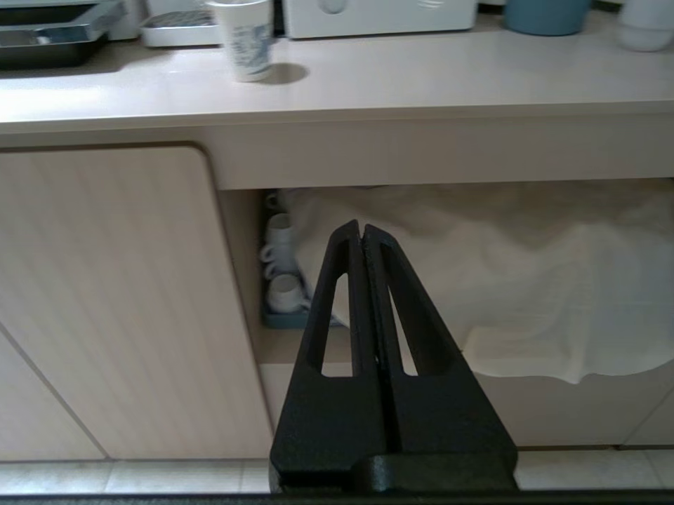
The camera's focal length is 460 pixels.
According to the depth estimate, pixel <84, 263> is 65 cm from the camera.
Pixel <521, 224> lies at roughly 82 cm from the camera.
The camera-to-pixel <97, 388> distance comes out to 87 cm.
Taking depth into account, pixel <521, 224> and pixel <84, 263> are 71 cm apart.
